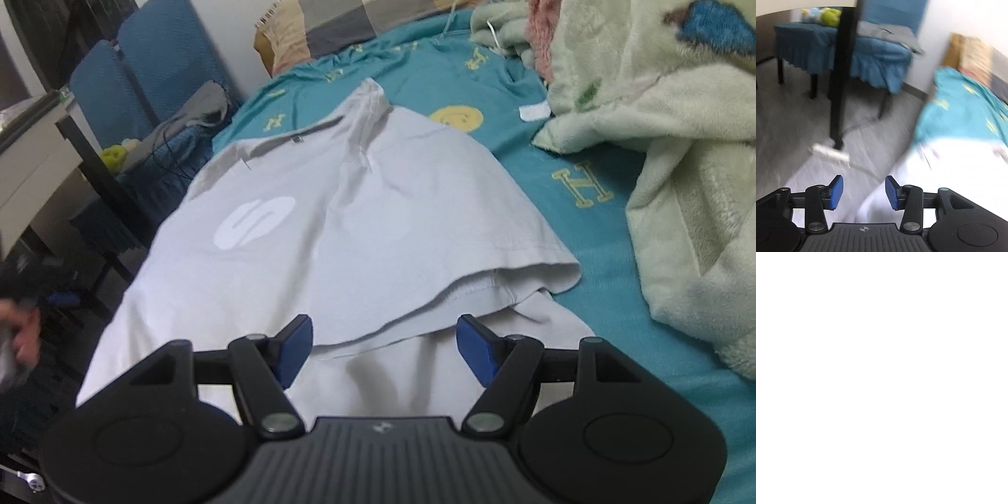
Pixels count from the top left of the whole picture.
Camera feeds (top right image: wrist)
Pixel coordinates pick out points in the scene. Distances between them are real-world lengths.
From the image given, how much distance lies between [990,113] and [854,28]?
1.694 ft

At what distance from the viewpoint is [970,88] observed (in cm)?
55.9

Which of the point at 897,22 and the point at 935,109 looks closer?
the point at 935,109

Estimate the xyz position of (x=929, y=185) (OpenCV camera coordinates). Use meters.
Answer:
(0.076, 0.091, 0.234)

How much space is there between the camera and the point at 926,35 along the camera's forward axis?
0.896m

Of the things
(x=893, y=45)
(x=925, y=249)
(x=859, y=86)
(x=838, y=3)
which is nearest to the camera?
(x=925, y=249)

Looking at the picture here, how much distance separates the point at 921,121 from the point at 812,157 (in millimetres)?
477

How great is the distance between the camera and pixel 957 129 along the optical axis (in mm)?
355

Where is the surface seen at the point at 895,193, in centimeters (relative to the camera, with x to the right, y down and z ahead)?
(0.9, 4.2, 9.6)

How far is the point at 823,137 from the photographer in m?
0.720

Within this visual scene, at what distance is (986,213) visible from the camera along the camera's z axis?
0.059 metres

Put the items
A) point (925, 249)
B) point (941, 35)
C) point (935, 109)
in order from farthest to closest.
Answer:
point (941, 35) > point (935, 109) > point (925, 249)

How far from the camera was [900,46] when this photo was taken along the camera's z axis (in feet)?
2.085

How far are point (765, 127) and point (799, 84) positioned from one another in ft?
1.309

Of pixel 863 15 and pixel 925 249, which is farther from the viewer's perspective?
pixel 863 15

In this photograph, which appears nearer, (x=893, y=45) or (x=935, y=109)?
(x=935, y=109)

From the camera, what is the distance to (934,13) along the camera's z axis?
0.789 meters

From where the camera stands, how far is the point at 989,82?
0.607 m

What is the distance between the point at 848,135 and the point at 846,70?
37.1 centimetres

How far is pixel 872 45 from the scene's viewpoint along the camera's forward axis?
0.633 meters

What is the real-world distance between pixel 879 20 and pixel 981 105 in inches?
30.93

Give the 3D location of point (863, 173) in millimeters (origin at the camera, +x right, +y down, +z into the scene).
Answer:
(-74, 199, 661)

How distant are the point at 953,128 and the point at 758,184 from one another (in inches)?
27.42
